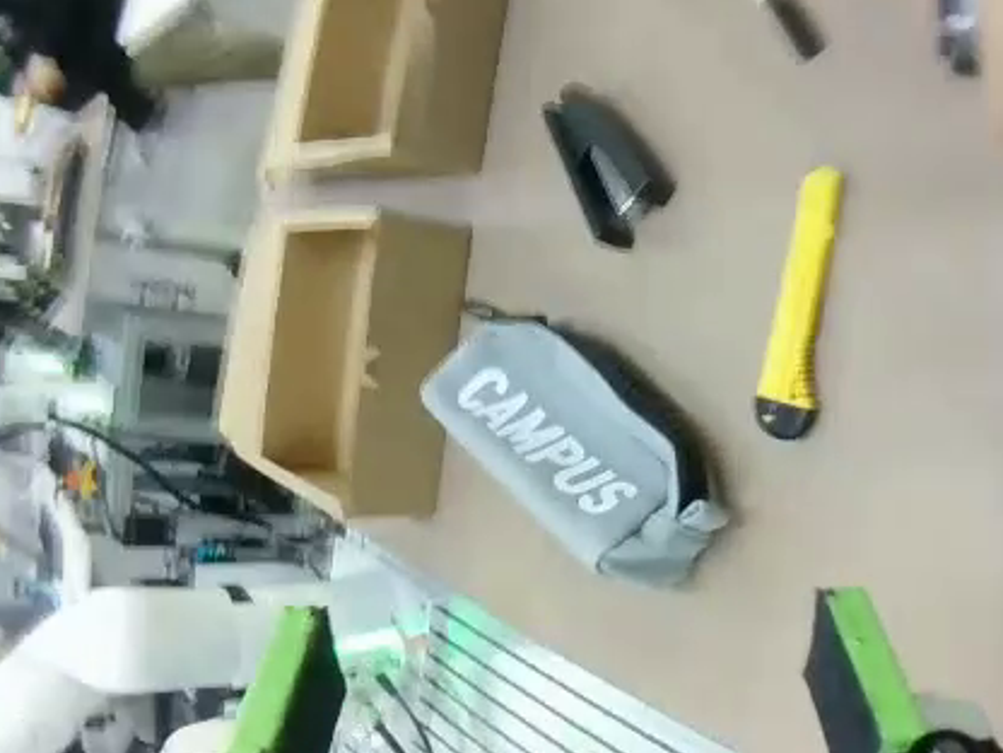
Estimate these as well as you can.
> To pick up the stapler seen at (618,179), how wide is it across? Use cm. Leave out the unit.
5.4
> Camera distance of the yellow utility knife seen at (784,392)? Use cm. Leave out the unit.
44.9
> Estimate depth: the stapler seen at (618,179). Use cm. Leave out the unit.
53.8
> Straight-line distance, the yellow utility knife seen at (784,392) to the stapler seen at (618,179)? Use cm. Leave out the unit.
18.0
